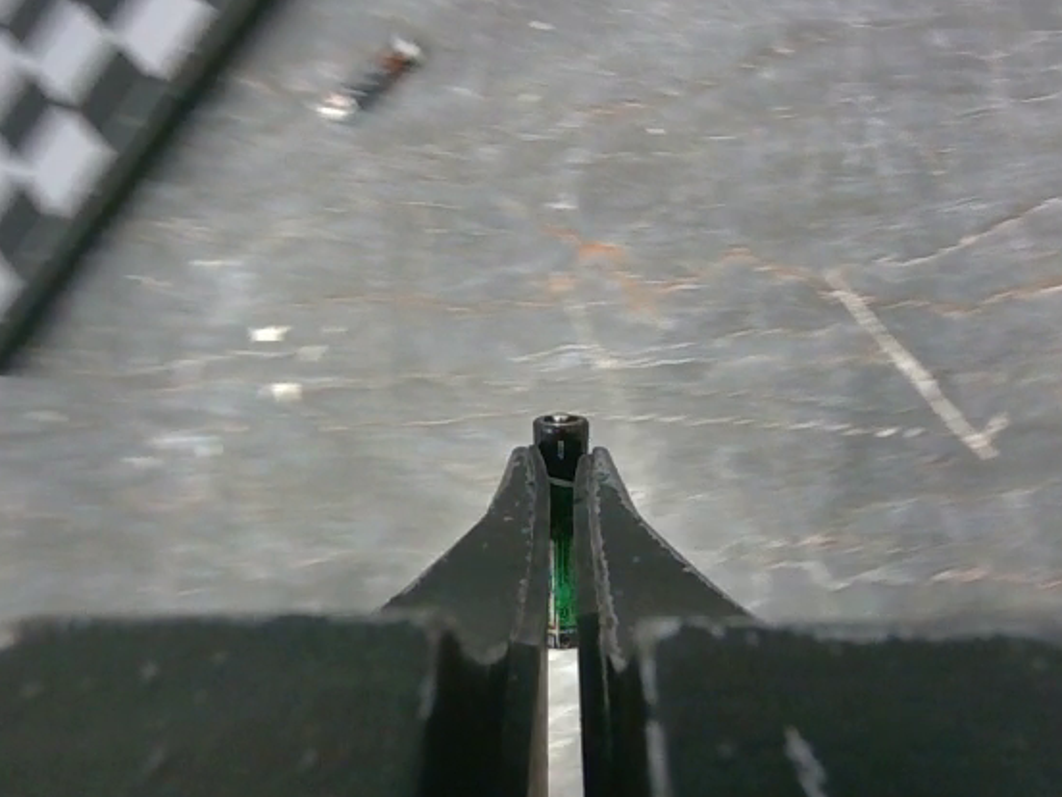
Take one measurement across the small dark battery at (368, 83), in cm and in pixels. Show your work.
True span ~ 4.6 cm
Edges: (328, 118), (416, 43)
Span in the image = sqrt((416 - 328)**2 + (118 - 43)**2) = 116 px
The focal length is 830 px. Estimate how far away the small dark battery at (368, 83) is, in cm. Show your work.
Depth = focal length * true span / span in the image = 830 * 4.6 / 116 = 32.9 cm
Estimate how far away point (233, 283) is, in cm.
33.3
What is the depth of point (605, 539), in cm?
9.9
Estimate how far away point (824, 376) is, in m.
0.249
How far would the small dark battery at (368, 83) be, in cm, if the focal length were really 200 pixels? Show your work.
Depth = focal length * true span / span in the image = 200 * 4.6 / 116 = 7.9 cm
